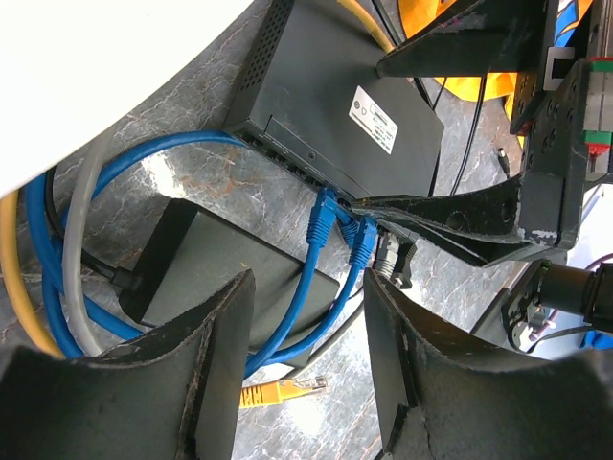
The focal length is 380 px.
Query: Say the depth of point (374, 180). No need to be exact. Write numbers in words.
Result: Two hundred thirty-nine millimetres.
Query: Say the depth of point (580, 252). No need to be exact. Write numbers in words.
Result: Six hundred sixty-one millimetres.
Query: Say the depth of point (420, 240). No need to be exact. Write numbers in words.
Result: Three hundred forty-two millimetres.
